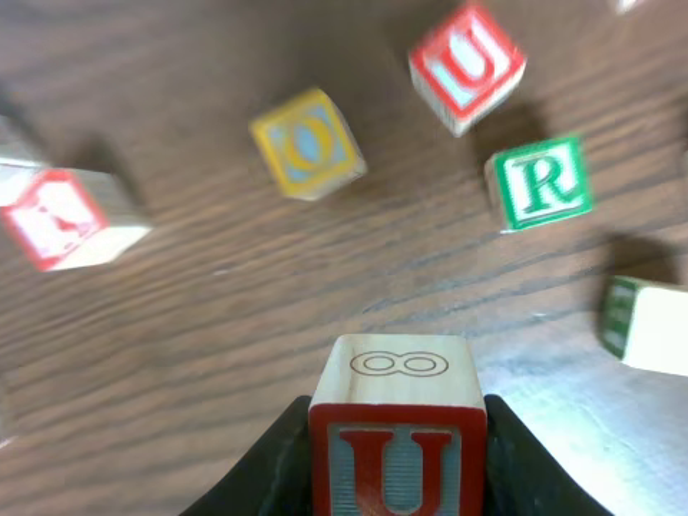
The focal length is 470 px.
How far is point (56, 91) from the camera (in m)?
0.20
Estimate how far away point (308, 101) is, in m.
0.17
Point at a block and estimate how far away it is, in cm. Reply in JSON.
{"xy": [396, 407], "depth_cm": 7.3}
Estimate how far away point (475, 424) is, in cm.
7.2
